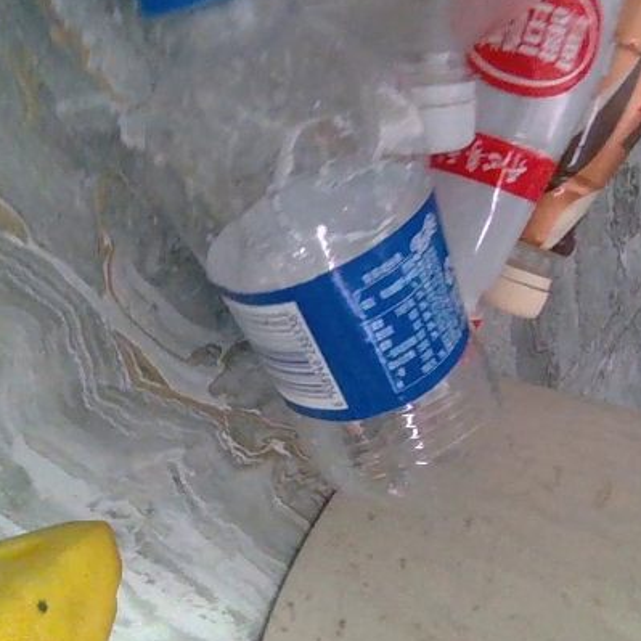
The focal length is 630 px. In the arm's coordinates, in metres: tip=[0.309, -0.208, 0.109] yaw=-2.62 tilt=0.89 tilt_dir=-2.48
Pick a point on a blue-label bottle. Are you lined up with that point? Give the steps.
Blue-label bottle: pixel (349, 315)
Going straight down, the gripper lands at: (86, 381)
Error right in the picture ≈ 0.036 m
Error up in the picture ≈ 0.019 m
Picture right, in the arm's axes = (cos(yaw), sin(yaw)) = (cos(-2.62), sin(-2.62)) = (-0.867, -0.498)
Picture up, in the arm's axes = (-sin(yaw), cos(yaw)) = (0.498, -0.867)
Move = error right × picture right + error up × picture up = 0.036 × (-0.867, -0.498) + 0.019 × (0.498, -0.867) = (-0.022, -0.034) m
Goal = tip + move = (0.309, -0.208) + (-0.022, -0.034) = (0.287, -0.242) m
Distance to move = √((-0.022)² + (-0.034)²) = 0.040 m
Lined up (within 0.02 m)? 0.040 ≥ 0.02, so no
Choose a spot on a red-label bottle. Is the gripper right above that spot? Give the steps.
Red-label bottle: pixel (526, 106)
Going straight down, the gripper lands at: (86, 381)
Error right in the picture ≈ 0.118 m
Error up in the picture ≈ 0.060 m
Picture right, in the arm's axes = (cos(yaw), sin(yaw)) = (cos(-2.62), sin(-2.62)) = (-0.867, -0.498)
Picture up, in the arm's axes = (-sin(yaw), cos(yaw)) = (0.498, -0.867)
Move = error right × picture right + error up × picture up = 0.118 × (-0.867, -0.498) + 0.060 × (0.498, -0.867) = (-0.072, -0.111) m
Goal = tip + move = (0.309, -0.208) + (-0.072, -0.111) = (0.237, -0.319) m
Distance to move = √((-0.072)² + (-0.111)²) = 0.132 m
Lined up (within 0.02 m)? 0.132 ≥ 0.02, so no
